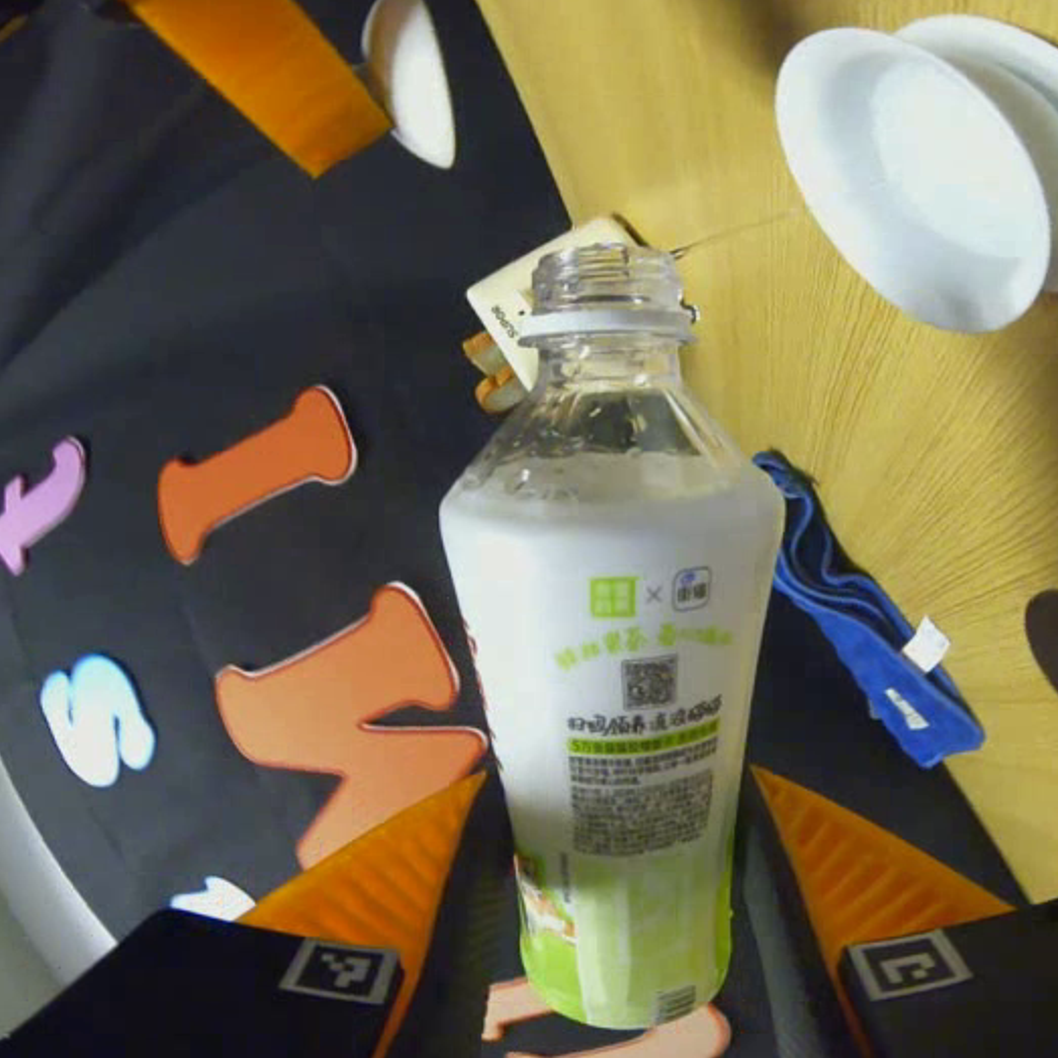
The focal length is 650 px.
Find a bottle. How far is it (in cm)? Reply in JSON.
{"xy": [605, 512], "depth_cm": 8.6}
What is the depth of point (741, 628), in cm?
9.7
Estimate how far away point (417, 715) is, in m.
0.583
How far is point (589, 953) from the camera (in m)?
0.108
